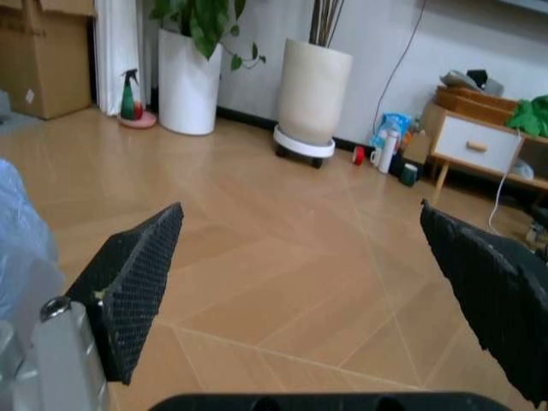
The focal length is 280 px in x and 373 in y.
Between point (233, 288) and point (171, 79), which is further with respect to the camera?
point (171, 79)

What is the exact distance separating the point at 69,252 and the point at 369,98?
1.93 meters

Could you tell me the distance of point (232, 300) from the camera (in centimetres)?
75.8

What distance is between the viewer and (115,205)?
972mm

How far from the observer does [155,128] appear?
1.64 metres

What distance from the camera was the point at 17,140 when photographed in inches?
46.58

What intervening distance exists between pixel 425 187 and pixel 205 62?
1.53 m

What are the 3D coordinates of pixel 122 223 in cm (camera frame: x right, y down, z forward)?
(-49.5, 3.8, 90.7)

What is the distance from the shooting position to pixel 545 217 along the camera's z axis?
1.34 meters

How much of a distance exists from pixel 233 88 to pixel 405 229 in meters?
1.44

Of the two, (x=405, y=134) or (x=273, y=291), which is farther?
(x=405, y=134)

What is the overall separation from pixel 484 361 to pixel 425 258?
0.40 m

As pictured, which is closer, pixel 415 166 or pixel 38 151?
pixel 38 151

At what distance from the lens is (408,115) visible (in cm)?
203.5

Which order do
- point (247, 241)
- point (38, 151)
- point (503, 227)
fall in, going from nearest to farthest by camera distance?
point (247, 241) → point (38, 151) → point (503, 227)

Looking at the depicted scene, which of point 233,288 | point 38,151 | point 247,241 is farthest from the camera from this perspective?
point 38,151

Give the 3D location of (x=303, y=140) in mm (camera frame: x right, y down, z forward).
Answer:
(185, -295, 1636)

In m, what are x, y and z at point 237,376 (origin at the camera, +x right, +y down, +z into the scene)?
(-0.075, 0.274, 0.598)

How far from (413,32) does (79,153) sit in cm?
207.1

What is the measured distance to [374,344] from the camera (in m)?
0.74

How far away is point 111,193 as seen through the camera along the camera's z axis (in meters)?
1.02

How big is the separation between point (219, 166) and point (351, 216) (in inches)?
26.80

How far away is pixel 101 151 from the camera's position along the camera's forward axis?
1.28 meters
